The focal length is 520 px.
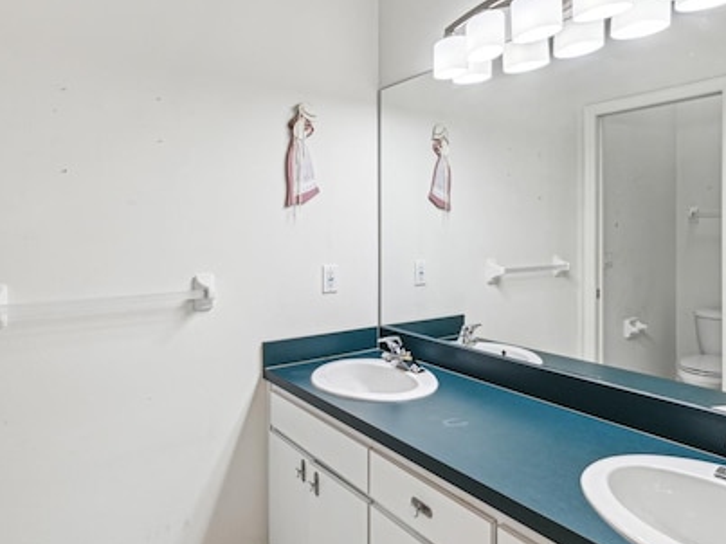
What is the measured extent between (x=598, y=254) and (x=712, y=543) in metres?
0.75

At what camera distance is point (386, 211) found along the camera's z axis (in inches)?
89.2

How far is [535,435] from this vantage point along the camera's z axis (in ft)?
4.41

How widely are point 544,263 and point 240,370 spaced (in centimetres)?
114

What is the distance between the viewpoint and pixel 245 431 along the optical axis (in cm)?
199

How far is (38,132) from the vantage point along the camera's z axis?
5.09 ft

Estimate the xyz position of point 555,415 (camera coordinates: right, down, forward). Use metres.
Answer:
(0.54, 0.40, 1.48)

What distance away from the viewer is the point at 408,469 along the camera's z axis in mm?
1317

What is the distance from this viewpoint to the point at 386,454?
139 cm

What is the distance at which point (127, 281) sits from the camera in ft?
5.59

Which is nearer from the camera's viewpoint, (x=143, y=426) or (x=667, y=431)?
(x=667, y=431)

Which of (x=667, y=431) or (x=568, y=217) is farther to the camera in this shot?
(x=568, y=217)

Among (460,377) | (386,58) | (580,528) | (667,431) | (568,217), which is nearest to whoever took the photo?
(580,528)

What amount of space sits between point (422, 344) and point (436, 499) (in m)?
0.93

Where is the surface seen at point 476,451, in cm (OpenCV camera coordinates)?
(27, 42, 125)

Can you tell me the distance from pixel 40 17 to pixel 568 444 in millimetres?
1893

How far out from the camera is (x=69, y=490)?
1653 mm

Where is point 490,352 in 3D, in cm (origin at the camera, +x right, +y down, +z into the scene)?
(45, 28, 183)

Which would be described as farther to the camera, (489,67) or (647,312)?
(489,67)

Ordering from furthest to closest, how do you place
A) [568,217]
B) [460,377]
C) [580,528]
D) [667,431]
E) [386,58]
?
[386,58] → [460,377] → [568,217] → [667,431] → [580,528]

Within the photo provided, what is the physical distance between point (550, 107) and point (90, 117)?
1434mm

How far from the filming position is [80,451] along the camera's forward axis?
5.45ft

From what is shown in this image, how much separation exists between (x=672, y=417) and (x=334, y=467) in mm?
929
